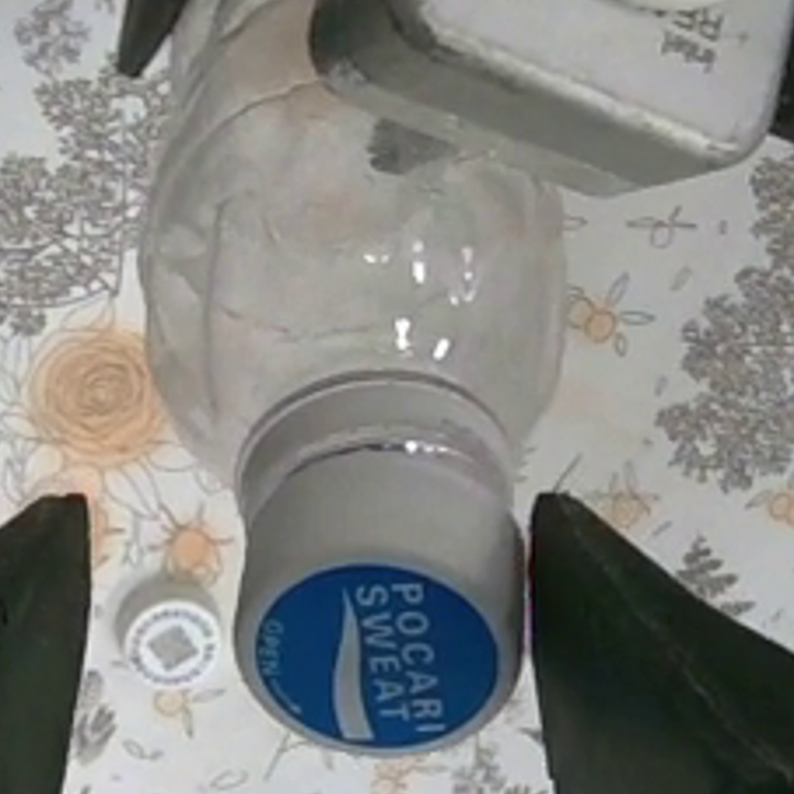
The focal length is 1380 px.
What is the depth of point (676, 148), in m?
0.130
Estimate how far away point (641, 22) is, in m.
0.127
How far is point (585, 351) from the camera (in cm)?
40.8
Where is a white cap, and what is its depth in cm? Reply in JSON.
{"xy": [383, 585], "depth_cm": 13.4}
